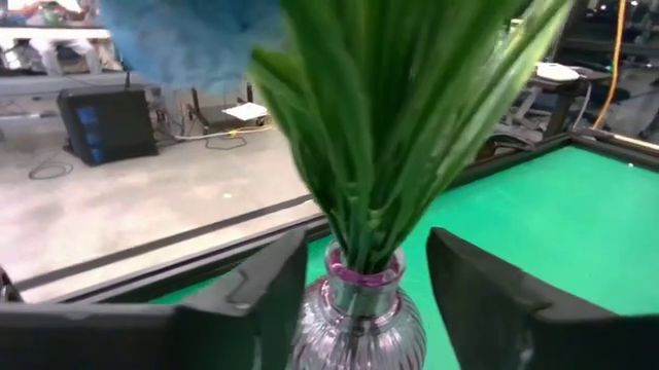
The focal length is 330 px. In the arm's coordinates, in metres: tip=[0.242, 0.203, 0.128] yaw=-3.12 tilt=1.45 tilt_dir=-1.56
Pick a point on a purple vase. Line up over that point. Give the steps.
Purple vase: pixel (360, 333)
Where the gripper would land: (363, 245)
Error right in the picture ~ 0.003 m
Error up in the picture ~ 0.000 m
Picture right, in the arm's axes = (cos(yaw), sin(yaw)) = (cos(-3.12), sin(-3.12)) = (-1.000, -0.022)
Picture up, in the arm's axes = (-sin(yaw), cos(yaw)) = (0.022, -1.000)
Move = error right * picture right + error up * picture up = 0.003 * (-1.000, -0.022) + 0.000 * (0.022, -1.000) = (-0.003, 0.000) m
New position = tip + move = (0.242, 0.203) + (-0.003, 0.000) = (0.239, 0.203) m
Length of the move = sqrt((-0.003)**2 + 0.000**2) = 0.003 m
Lined up before moving (within 0.02 m)? 0.003 < 0.02, so yes
